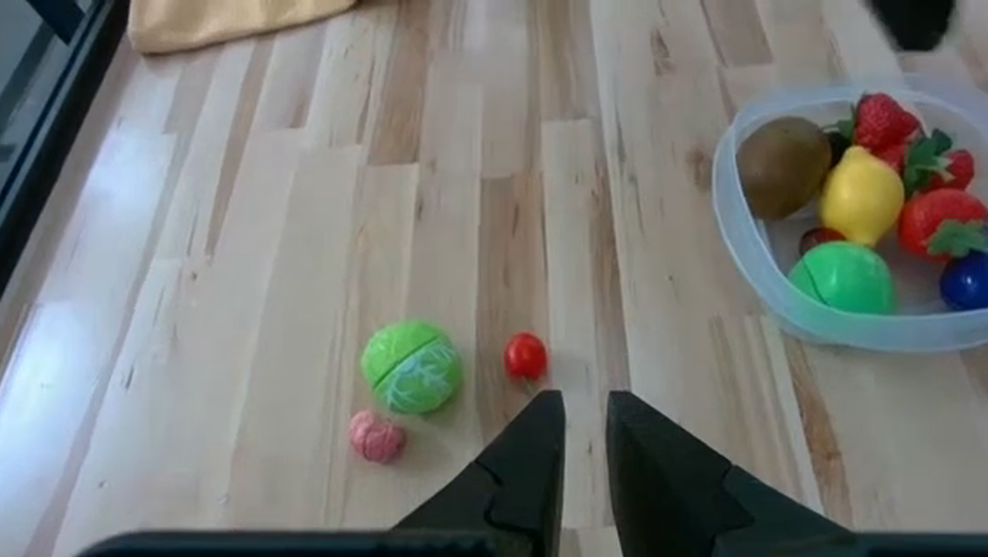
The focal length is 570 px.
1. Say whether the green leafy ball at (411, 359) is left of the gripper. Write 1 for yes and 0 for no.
1
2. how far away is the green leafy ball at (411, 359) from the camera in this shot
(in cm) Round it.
From the viewpoint of this photo, the green leafy ball at (411, 359) is 28 centimeters away.
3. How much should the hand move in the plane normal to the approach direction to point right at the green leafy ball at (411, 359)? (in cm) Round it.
To line the gripper up with the green leafy ball at (411, 359) in its own frame, it should move 8 centimeters to the left and 6 centimeters down.
